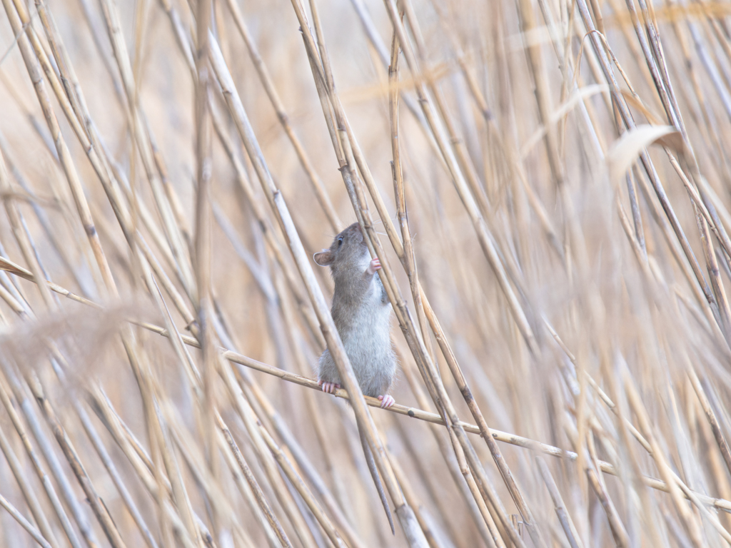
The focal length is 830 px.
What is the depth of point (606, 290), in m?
0.806
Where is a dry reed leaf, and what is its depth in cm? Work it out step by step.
Location: (637, 145)
Edges: (607, 164), (675, 128)
Size in the image = √((675 - 607)² + (164 - 128)²) = 77 px
Physical size ≈ 7.5 cm
Depth = focal length × physical size / size in the image = 830 × 7.5 / 77 = 80.8 cm
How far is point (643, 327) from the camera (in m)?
0.819
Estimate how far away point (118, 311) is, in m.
0.797
